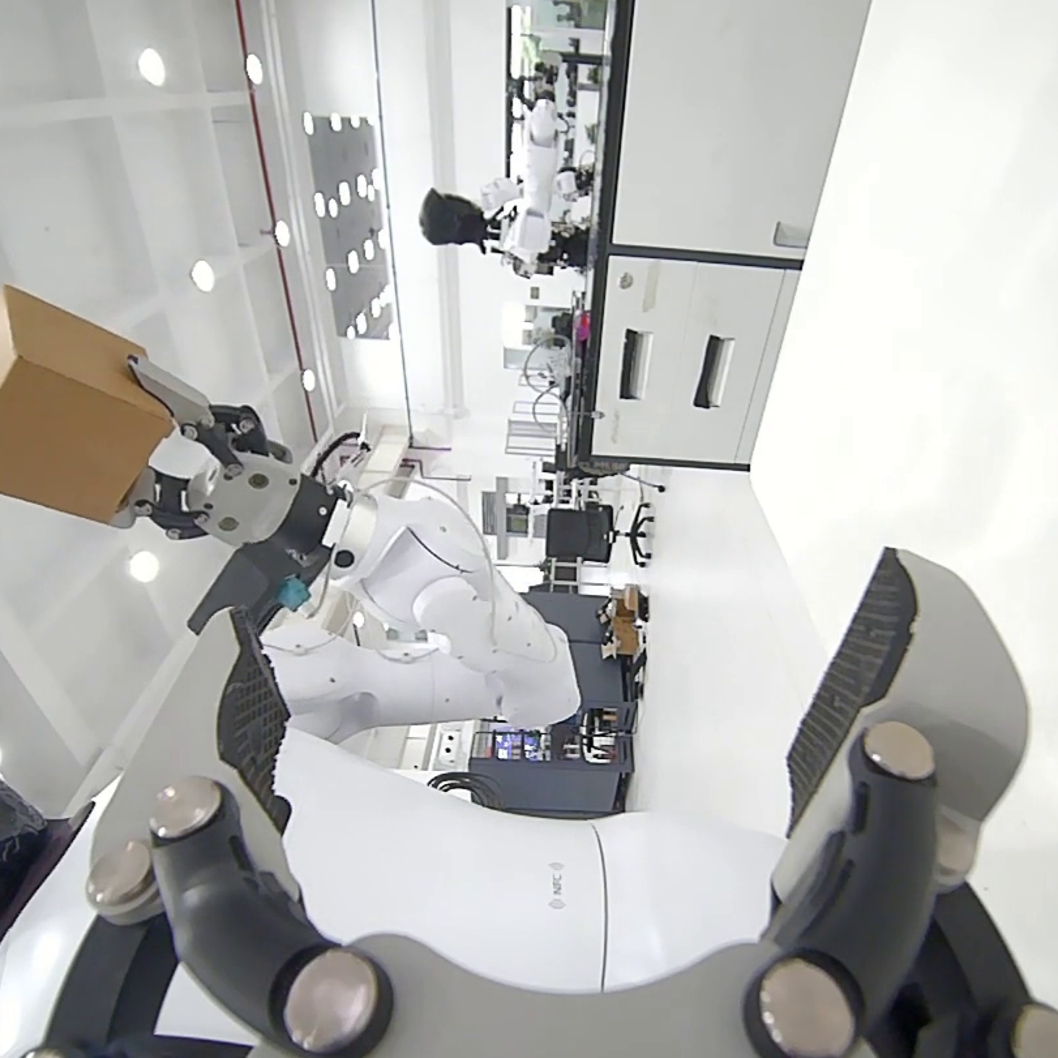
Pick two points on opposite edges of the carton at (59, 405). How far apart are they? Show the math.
Real size ≈ 10.9 cm
Endpoints: (17, 497), (97, 326)
Apparent size = √((97 − 17)² + (497 − 326)²) = 189 px
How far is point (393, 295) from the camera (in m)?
6.345
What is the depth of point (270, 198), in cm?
569.9
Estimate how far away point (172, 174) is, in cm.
469.9
